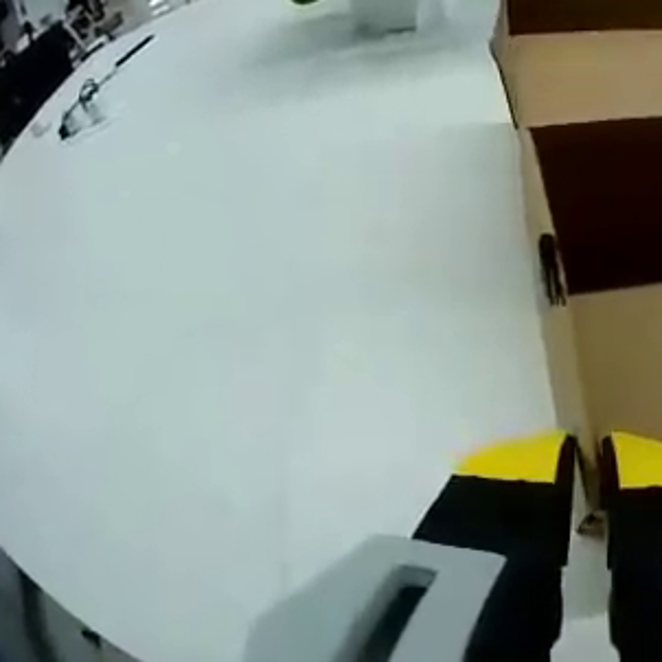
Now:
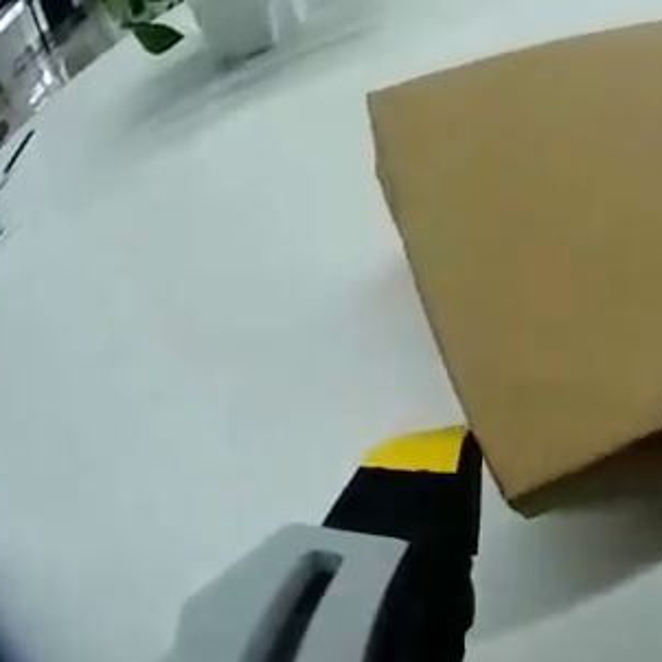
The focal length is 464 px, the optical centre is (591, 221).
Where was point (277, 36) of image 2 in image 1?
[421, 19]
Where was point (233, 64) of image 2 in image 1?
[372, 34]
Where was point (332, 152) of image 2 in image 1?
[461, 146]
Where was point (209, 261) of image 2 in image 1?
[317, 215]
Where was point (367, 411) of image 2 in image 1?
[444, 394]
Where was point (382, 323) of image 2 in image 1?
[479, 319]
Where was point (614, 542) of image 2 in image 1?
hidden
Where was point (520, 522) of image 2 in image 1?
hidden
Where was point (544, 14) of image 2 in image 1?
out of view
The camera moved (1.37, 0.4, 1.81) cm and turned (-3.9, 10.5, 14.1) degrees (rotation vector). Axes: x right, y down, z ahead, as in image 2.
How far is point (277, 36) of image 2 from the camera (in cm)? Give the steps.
Same point in image 1: (421, 19)
Lens distortion: too large to triangulate
Depth by eye ≈ 39.5 cm
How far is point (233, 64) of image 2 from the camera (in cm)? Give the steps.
Same point in image 1: (372, 34)
Lens distortion: too large to triangulate
Depth by eye ≈ 38.0 cm
